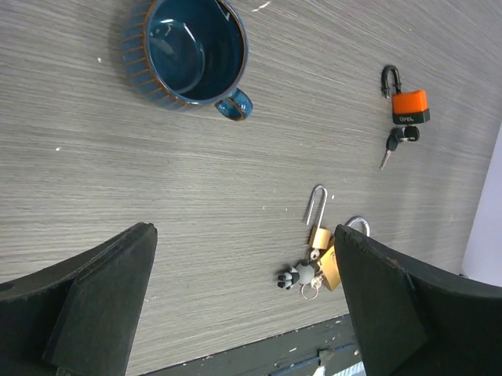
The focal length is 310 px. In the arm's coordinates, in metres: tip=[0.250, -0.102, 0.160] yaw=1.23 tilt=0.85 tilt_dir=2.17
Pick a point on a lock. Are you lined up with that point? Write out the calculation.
Lock: pixel (410, 110)
Where the gripper would land if lowered vertically: (151, 179)
Error right in the picture ≈ 0.347 m
Error up in the picture ≈ 0.064 m
Picture right, in the arm's axes = (cos(yaw), sin(yaw)) = (cos(1.23), sin(1.23)) = (0.334, 0.942)
Picture up, in the arm's axes = (-sin(yaw), cos(yaw)) = (-0.942, 0.334)
Move = error right × picture right + error up × picture up = 0.347 × (0.334, 0.942) + 0.064 × (-0.942, 0.334) = (0.056, 0.348) m
Target = tip + move = (0.250, -0.102) + (0.056, 0.348) = (0.306, 0.246) m
Distance to move = √(0.056² + 0.348²) = 0.352 m
Lined up (within 0.02 m)? 0.352 ≥ 0.02, so no
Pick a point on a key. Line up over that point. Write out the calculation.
Key: pixel (393, 141)
Where the gripper would land if lowered vertically: (151, 179)
Error right in the picture ≈ 0.353 m
Error up in the picture ≈ 0.020 m
Picture right, in the arm's axes = (cos(yaw), sin(yaw)) = (cos(1.23), sin(1.23)) = (0.334, 0.942)
Picture up, in the arm's axes = (-sin(yaw), cos(yaw)) = (-0.942, 0.334)
Move = error right × picture right + error up × picture up = 0.353 × (0.334, 0.942) + 0.020 × (-0.942, 0.334) = (0.099, 0.339) m
Target = tip + move = (0.250, -0.102) + (0.099, 0.339) = (0.349, 0.237) m
Distance to move = √(0.099² + 0.339²) = 0.353 m
Lined up before the move (within 0.02 m)? 0.353 ≥ 0.02, so no
